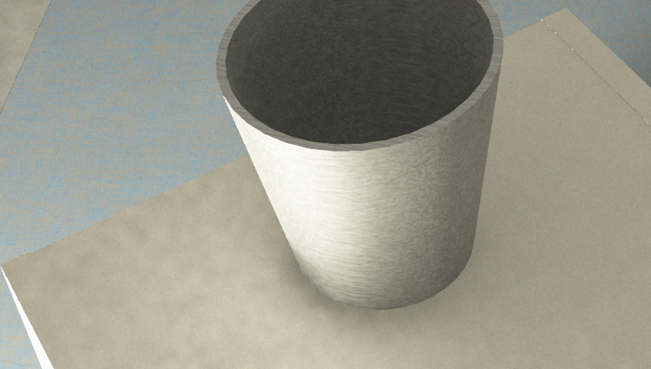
**Question:** Let me know the depth of the cup seen at (362,91). (in millimeters) Leave out the unit.
**Answer:** 552

**Question:** Looking at this photo, is pixel (617,47) or pixel (414,205) farther from where the picture was taken?
**Answer:** pixel (617,47)

**Question:** Is pixel (36,324) at less than 200 mm from the camera?
**Answer:** no

**Question:** Looking from the camera, how much further away is pixel (514,67) than pixel (481,23), in millimeters? Leave out the unit.
**Answer:** 109

**Question:** For this image, determine the depth of pixel (150,190). (in millimeters) Leave out the unit.
**Answer:** 1195

**Question:** how far away is pixel (221,290) from the camera in this shot
(in millimeters) Leave out the unit.
**Answer:** 551

